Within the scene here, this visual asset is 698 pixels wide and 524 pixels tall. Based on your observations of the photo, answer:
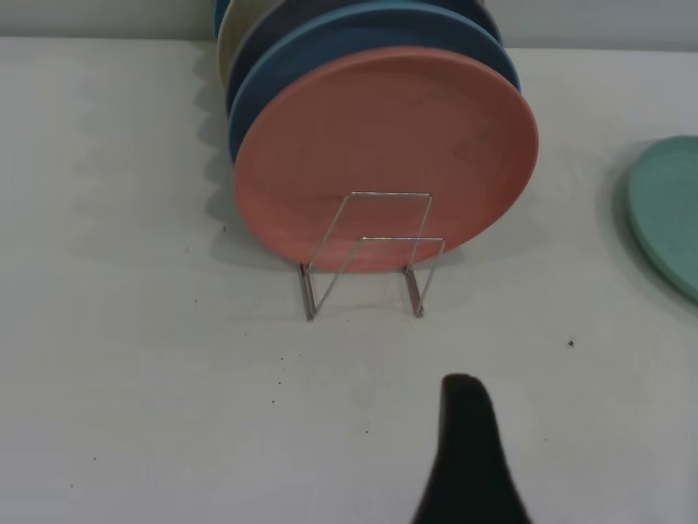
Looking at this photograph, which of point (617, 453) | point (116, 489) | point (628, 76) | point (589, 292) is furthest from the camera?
point (628, 76)

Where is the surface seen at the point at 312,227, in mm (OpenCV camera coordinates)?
(-32, -31, 488)

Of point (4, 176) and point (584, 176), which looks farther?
point (584, 176)

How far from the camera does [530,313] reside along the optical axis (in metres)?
0.537

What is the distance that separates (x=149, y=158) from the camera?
532 millimetres

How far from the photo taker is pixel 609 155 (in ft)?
2.148

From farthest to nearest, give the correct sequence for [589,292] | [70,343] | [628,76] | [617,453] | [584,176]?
[628,76] → [584,176] → [589,292] → [617,453] → [70,343]

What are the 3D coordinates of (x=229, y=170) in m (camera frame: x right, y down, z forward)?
(-0.103, -0.081, 0.544)

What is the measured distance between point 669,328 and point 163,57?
48.9cm

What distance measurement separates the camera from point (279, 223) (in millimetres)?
476

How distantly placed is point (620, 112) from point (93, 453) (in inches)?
22.89

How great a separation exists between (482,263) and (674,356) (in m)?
0.170

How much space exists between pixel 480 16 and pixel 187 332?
0.951ft

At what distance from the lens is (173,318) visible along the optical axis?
468 mm

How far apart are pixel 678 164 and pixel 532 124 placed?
12.03 inches

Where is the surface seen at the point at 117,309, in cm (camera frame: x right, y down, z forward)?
(-16.4, 2.7, 46.2)

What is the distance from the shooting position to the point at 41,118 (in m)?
0.529

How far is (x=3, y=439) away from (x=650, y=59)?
0.722m

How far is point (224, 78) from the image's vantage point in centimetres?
48.6

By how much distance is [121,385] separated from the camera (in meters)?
0.436

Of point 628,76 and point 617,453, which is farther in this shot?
point 628,76

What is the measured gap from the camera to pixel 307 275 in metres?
0.508

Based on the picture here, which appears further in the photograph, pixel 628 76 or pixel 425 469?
pixel 628 76
